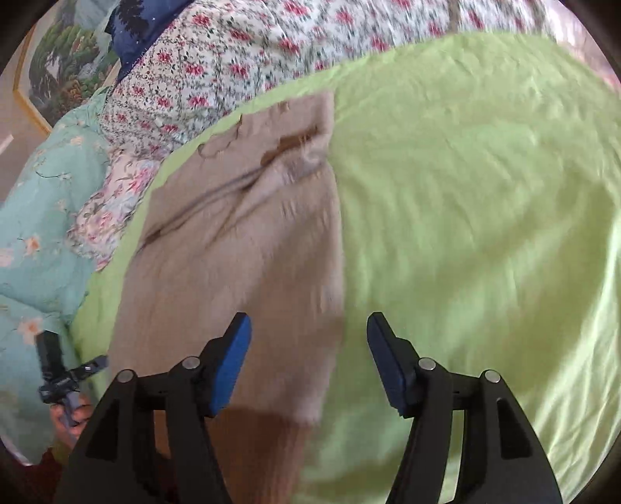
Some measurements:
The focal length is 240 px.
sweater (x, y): (233, 252)
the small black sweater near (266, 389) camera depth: No small black sweater in this image.
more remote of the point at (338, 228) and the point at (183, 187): The point at (183, 187).
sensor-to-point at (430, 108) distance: 8.4 inches.
